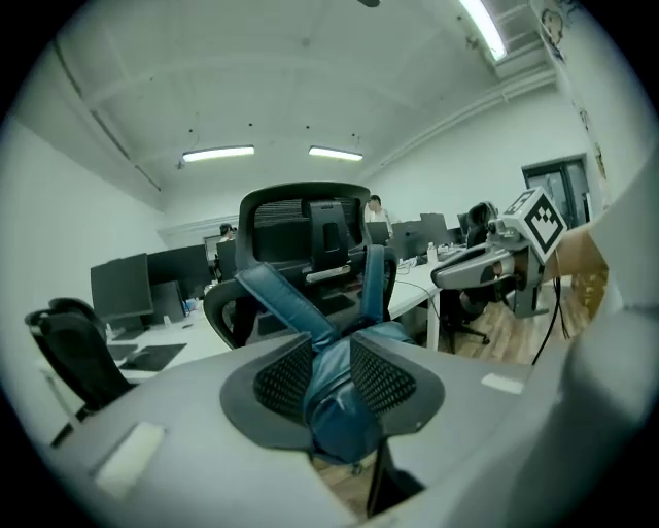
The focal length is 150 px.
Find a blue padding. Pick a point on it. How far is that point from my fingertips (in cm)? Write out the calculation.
Where the fingertips would meet: at (341, 332), depth ~ 11.0 cm
Blue padding: at (262, 279), depth ~ 25.6 cm
Forward = object depth - fingertip depth = 25.6 - 11.0 = 14.6 cm
Right of the fingertips ~ -12.8 cm
Down from the fingertips ~ -2.1 cm
Total distance = sqrt(forward**2 + right**2 + down**2) = sqrt(14.6**2 + (-12.8)**2 + (-2.1)**2) = 19.5 cm
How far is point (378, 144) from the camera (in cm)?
303.2
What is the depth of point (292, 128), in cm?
223.0
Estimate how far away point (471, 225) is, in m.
0.797
